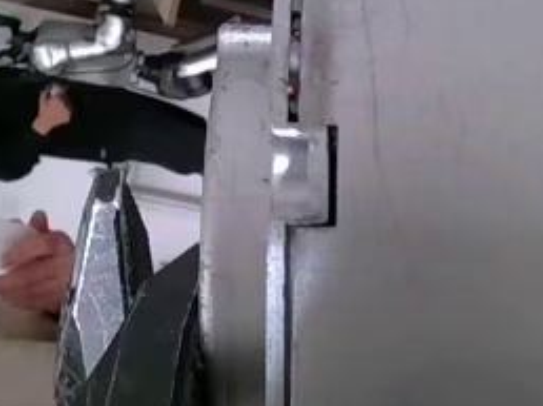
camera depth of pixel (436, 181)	7 centimeters.
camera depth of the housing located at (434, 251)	7 centimeters.
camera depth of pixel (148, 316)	8 centimeters.
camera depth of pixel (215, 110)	8 centimeters.
